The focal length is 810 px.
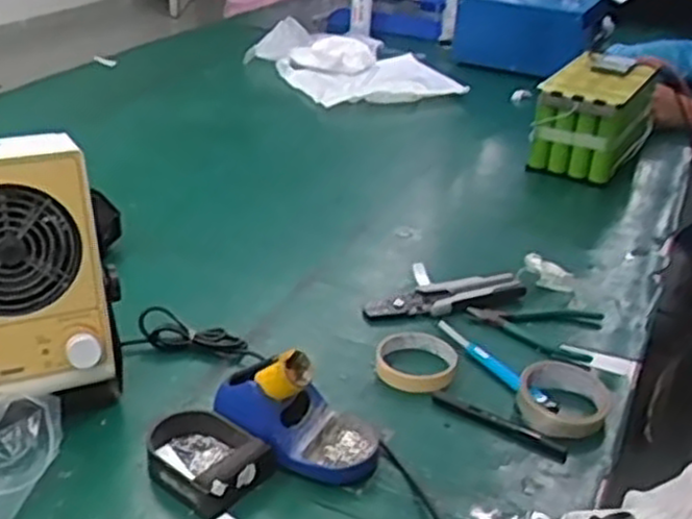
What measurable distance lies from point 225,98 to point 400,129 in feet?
1.07

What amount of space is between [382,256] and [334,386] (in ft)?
0.96

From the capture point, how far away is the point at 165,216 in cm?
108.7

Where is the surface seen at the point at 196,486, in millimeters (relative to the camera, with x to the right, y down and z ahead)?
(-119, 180, 644)

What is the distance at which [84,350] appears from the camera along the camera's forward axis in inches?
27.95

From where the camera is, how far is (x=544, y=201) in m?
1.27

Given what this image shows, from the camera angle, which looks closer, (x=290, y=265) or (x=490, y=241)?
(x=290, y=265)

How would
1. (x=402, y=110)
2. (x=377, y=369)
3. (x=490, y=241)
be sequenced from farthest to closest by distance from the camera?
(x=402, y=110) → (x=490, y=241) → (x=377, y=369)

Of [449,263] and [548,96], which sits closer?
[449,263]

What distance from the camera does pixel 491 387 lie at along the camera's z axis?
81.2 cm

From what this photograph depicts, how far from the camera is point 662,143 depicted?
56.96 inches

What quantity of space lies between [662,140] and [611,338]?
69.3 centimetres

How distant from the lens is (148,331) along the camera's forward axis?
844mm

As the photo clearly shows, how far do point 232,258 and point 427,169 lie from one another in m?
0.46

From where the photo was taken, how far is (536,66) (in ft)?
5.86

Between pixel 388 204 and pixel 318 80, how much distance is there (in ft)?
1.73

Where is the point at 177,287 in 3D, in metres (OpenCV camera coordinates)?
(-0.209, 0.034, 1.007)

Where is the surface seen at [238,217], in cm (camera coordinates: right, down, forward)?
(-15.1, -5.9, 113.7)

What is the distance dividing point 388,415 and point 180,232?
0.43m

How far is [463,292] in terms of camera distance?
0.95 m

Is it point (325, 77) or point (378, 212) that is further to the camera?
point (325, 77)

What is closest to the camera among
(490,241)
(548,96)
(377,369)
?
(377,369)

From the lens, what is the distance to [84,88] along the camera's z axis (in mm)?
1462
